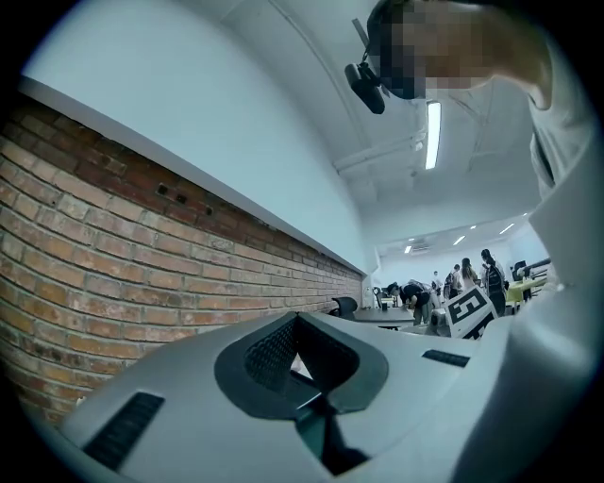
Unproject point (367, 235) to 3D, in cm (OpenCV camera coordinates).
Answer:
(152.4, -15.4, 312.3)

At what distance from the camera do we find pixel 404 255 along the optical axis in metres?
4.395

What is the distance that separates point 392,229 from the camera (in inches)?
112.93

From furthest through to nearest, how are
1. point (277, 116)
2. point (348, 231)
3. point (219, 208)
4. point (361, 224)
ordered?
point (361, 224) → point (348, 231) → point (277, 116) → point (219, 208)

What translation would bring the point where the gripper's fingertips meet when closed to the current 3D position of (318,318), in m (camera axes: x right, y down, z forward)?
(0.004, 0.002, -0.014)

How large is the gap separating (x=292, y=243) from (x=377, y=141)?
2260 mm

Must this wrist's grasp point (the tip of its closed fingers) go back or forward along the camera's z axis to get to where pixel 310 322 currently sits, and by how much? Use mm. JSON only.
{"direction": "back", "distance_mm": 19}

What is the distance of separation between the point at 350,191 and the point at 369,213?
851 millimetres

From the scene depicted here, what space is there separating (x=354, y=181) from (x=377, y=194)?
0.851 m

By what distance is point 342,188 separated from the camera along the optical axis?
2108 mm

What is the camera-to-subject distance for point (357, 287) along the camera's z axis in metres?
2.462

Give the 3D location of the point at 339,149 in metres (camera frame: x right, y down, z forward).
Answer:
(0.598, -1.480, 2.002)

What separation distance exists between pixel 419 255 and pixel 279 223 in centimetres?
540.2

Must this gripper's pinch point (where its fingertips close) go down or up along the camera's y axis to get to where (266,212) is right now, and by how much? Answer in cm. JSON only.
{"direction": "up", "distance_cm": 19.0}

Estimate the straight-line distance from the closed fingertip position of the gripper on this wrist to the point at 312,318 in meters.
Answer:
0.014

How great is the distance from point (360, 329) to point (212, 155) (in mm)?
612

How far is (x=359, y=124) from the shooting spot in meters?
1.596

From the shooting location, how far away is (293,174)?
878mm

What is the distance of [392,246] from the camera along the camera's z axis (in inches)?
179.08

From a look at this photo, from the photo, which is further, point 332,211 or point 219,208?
point 332,211

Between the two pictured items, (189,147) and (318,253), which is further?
(318,253)

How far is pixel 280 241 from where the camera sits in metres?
0.878

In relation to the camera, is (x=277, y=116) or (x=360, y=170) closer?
(x=277, y=116)

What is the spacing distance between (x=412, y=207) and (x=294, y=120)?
307.6cm

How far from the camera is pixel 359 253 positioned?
2303 millimetres

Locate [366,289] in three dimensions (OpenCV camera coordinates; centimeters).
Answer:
(136.1, 99.3, 276.0)

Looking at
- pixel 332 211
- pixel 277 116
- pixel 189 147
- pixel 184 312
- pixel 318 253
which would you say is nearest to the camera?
pixel 189 147
